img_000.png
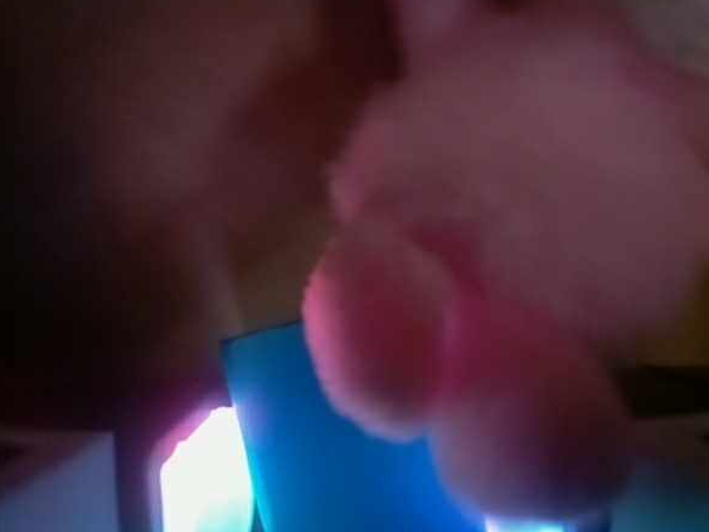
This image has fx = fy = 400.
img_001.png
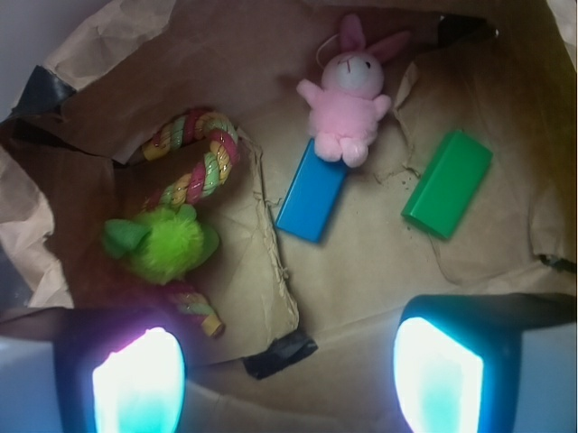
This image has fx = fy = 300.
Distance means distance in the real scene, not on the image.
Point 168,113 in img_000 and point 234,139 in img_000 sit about 0.010 meters from each other.
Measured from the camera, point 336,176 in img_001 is 0.189 meters away.
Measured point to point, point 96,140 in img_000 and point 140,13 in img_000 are 0.019 meters apart.
